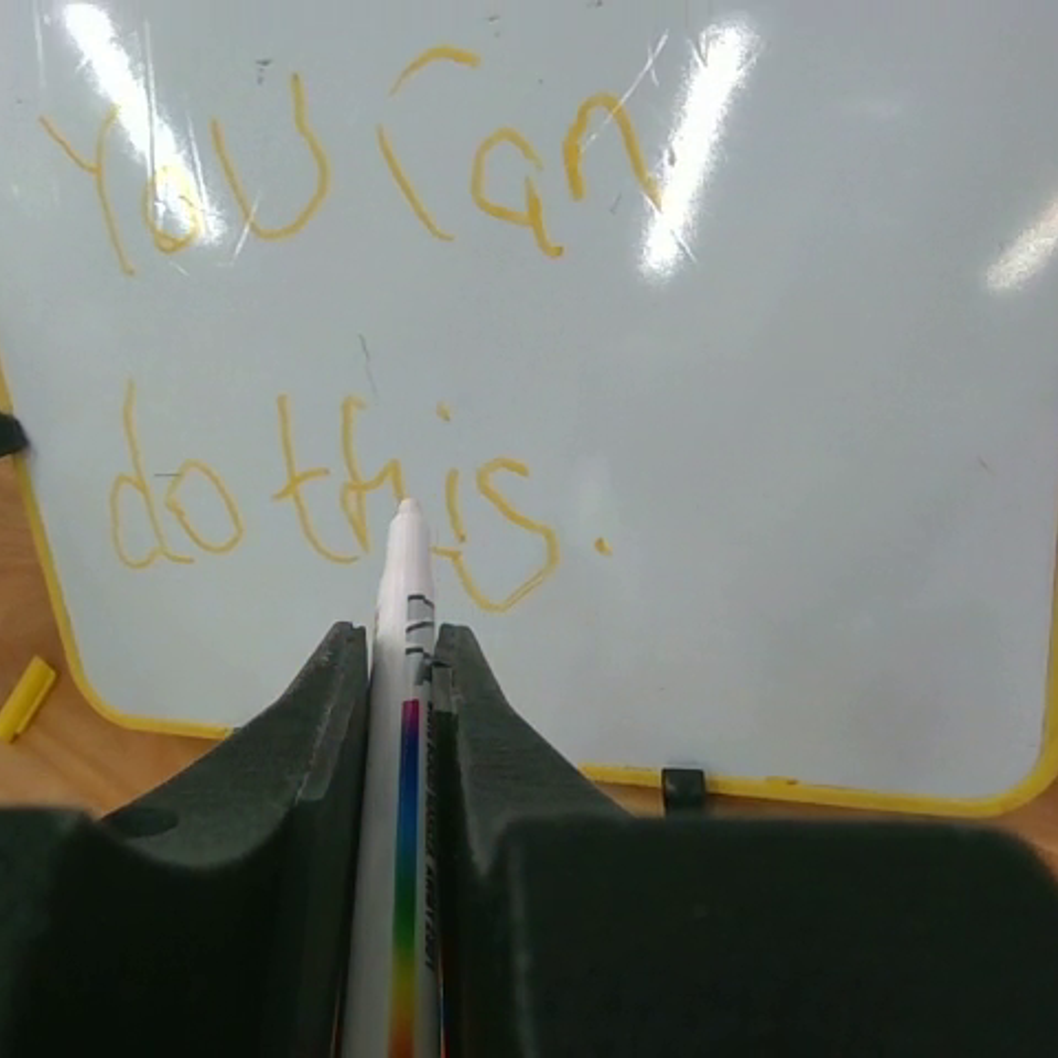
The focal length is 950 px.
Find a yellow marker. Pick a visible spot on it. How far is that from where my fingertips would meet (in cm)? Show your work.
Where the fingertips would meet: at (406, 649), depth ≈ 14.9 cm
Yellow marker: at (36, 684), depth ≈ 45.1 cm
Ahead = object depth - fingertip depth = 45.1 - 14.9 = 30.2 cm
Right of the fingertips ≈ -18.9 cm
Down from the fingertips ≈ 5.7 cm
Distance = √(ahead² + right² + down²) = √(30.2² + (-18.9)² + 5.7²) = 36.1 cm
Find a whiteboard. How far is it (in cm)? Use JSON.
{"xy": [607, 270], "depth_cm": 25.7}
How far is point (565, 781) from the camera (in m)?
0.086
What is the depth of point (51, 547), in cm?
37.2
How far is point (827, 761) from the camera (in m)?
0.281
